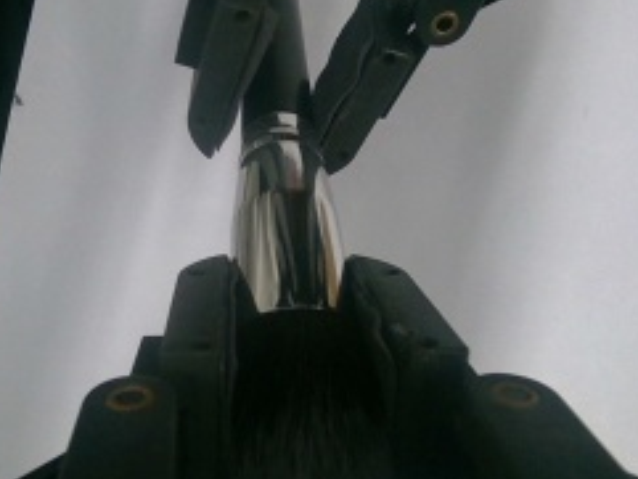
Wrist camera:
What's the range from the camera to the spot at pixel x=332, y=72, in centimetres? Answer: Approximately 13.5 cm.
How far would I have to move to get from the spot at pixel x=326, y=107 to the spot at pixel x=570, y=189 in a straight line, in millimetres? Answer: Approximately 130 mm.
